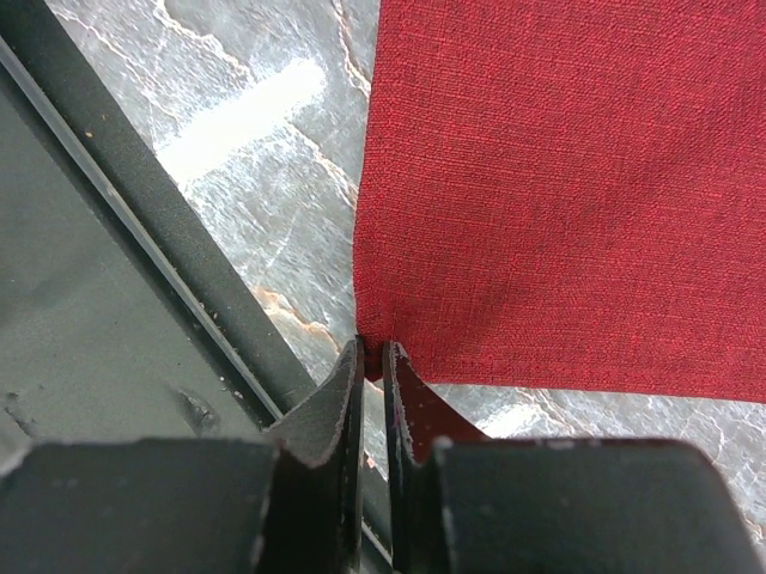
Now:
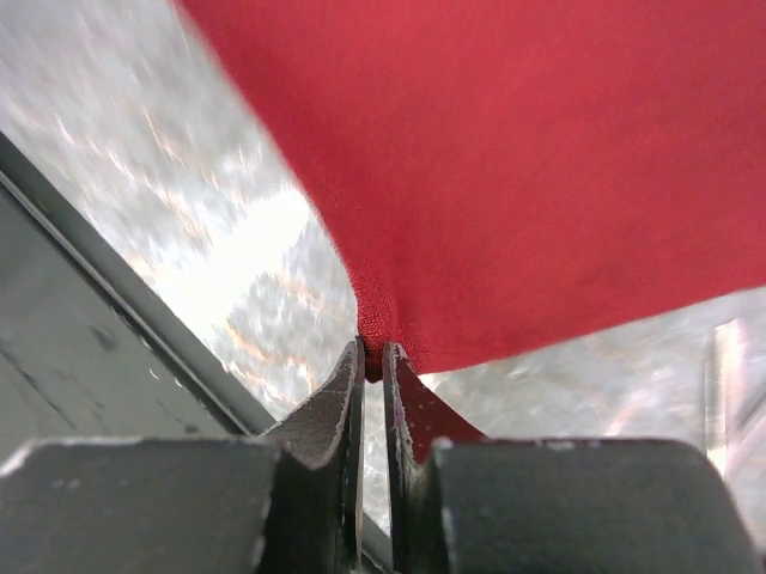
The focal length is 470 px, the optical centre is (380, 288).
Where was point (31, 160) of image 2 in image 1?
[83, 50]
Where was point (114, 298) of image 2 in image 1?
[220, 349]
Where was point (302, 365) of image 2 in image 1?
hidden
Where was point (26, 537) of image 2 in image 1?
on the gripper
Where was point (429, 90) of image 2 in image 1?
out of view
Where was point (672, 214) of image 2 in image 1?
out of view
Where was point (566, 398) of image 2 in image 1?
out of view
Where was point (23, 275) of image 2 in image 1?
[54, 282]
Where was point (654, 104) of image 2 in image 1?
out of view
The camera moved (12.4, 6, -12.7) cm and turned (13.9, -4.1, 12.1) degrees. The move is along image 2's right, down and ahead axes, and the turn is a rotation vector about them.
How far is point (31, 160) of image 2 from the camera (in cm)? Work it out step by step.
Same point in image 1: (83, 50)
Lens distortion: small
Corrected for the turn = (83, 50) rotated by (-13.9, 4.1, -12.1) degrees = (120, 241)
Parallax in x = 120 - 31 = 89 px
Pixels from centre = 120 - 380 = -260 px
Depth = (focal length × move right - pixels from centre × move ahead) / parallax = (470 × 12.4 - (-260) × (-12.7)) / 89 = (5828 - 3302) / 89 = 2526 / 89 = 28.4 cm
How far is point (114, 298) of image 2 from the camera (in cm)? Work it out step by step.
Same point in image 1: (220, 349)
Lens distortion: small
Corrected for the turn = (220, 349) rotated by (-13.9, 4.1, -12.1) degrees = (276, 499)
Parallax in y = 499 - 298 = 201 px
Pixels from centre = 499 - 288 = 211 px
Depth = (focal length × move down - pixels from centre × move ahead) / parallax = (470 × 6 - 211 × (-12.7)) / 201 = (2820 - (-2679.7)) / 201 = 5499.7 / 201 = 27.4 cm
